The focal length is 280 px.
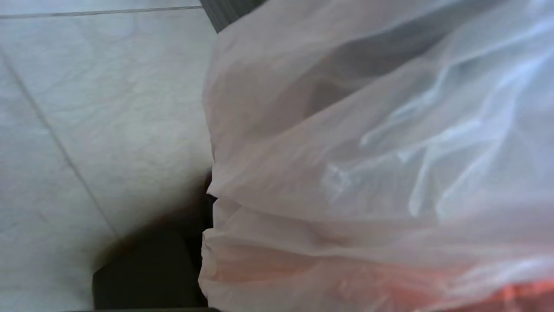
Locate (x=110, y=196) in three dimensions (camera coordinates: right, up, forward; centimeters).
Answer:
(-25.6, -5.7, 43.0)

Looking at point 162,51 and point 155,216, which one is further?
point 155,216

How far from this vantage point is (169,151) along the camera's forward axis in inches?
16.50

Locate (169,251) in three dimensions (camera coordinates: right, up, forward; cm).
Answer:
(-17.0, -14.3, 44.0)

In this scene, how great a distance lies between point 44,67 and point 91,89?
0.044 metres

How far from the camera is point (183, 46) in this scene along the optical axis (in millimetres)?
325

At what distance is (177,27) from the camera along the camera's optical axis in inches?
12.13

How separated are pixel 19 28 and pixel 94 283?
15.93 inches

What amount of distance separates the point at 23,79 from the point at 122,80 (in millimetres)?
86

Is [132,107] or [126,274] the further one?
[126,274]

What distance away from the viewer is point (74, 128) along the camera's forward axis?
0.331 m

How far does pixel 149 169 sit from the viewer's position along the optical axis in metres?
0.427

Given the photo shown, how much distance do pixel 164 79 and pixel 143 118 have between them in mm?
62

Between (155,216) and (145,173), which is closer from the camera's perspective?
(145,173)

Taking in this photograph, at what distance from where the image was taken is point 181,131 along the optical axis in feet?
1.334

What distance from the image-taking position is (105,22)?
27.2 cm

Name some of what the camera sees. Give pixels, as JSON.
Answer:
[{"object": "bag", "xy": [368, 173]}]

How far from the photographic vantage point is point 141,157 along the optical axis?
0.404 m
